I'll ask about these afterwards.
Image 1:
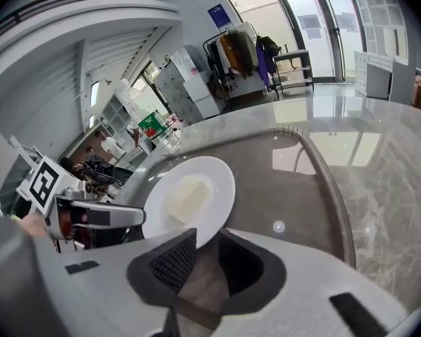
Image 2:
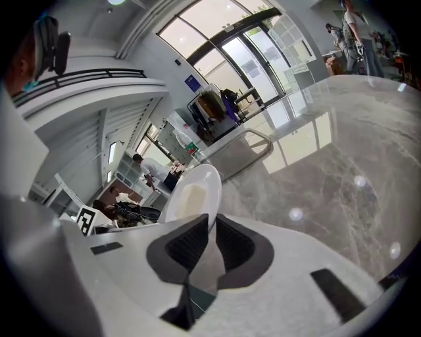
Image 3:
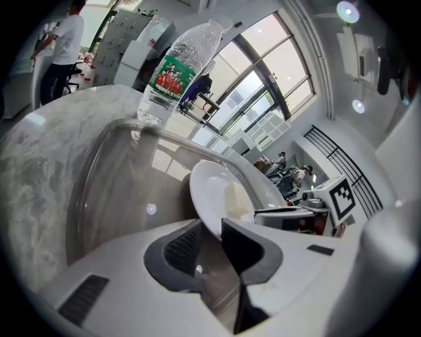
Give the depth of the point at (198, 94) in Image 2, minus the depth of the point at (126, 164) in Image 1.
0.47 metres
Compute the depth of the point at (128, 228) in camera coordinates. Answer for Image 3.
0.06 metres
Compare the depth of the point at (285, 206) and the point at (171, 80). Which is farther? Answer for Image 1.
The point at (171, 80)
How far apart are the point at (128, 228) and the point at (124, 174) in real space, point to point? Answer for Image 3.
0.05 metres
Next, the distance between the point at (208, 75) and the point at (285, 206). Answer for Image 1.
2.85 metres
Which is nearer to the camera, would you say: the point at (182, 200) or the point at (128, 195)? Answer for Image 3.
The point at (128, 195)
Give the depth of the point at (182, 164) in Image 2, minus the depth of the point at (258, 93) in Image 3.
1.16 metres
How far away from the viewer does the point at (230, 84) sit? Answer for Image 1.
2.07 metres
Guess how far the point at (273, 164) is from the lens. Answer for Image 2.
0.21 metres
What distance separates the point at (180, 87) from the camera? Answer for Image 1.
2.37 metres
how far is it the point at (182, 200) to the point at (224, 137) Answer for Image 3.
3.64 metres
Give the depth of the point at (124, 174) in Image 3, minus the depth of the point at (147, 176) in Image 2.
-1.86 metres
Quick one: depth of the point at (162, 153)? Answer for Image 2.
4.34 metres
